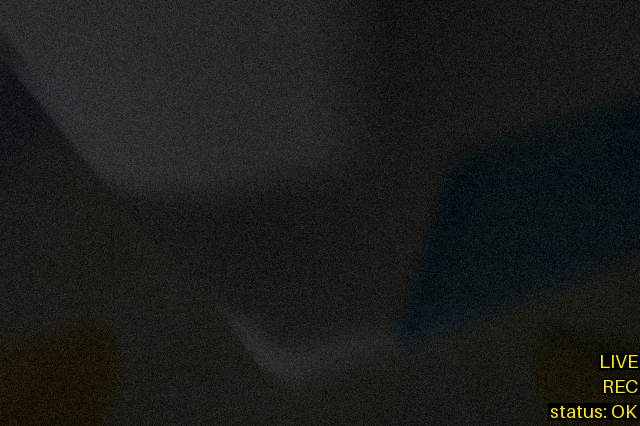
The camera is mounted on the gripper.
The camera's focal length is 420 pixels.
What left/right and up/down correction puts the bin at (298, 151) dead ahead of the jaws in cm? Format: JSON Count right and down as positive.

{"right_cm": -0.4, "down_cm": -4.8}

